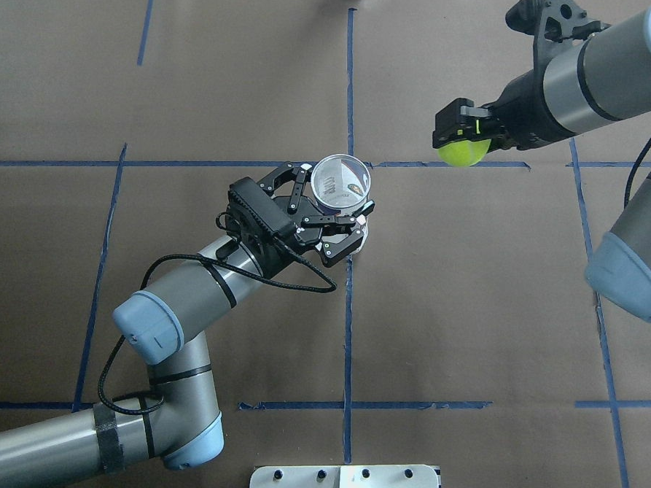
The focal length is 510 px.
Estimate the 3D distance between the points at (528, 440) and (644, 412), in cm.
18.2
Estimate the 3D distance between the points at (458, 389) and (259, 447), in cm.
30.3
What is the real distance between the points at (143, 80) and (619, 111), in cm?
84.2
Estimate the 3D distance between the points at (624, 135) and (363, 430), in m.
0.684
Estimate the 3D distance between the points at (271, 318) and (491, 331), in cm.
34.4
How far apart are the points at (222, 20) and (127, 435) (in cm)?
78.0
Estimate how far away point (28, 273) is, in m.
0.821
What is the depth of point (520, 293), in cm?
81.9
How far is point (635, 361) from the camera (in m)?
0.787
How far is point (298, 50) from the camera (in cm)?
98.4
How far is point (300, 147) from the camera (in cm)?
90.5
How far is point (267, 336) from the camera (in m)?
0.790
